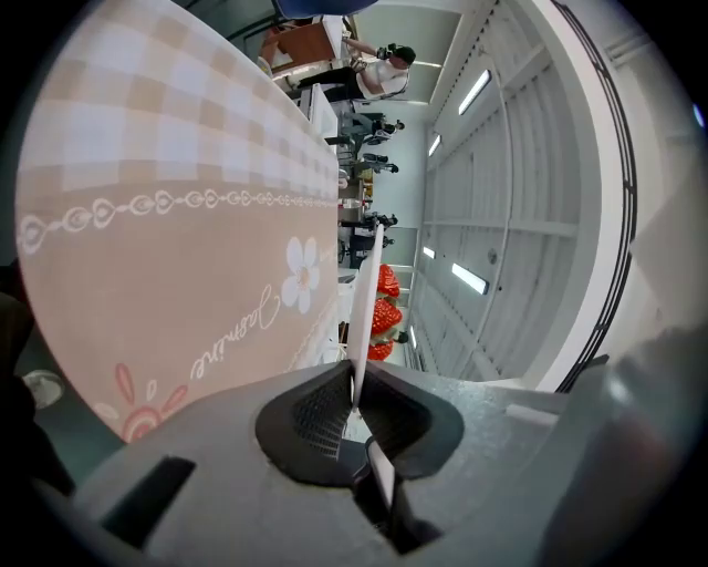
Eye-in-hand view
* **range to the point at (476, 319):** 256.5 centimetres.
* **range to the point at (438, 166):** 385.4 centimetres.
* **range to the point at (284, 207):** 26.4 centimetres.
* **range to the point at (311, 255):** 39.2 centimetres.
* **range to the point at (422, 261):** 523.9 centimetres.
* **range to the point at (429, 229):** 482.0 centimetres.
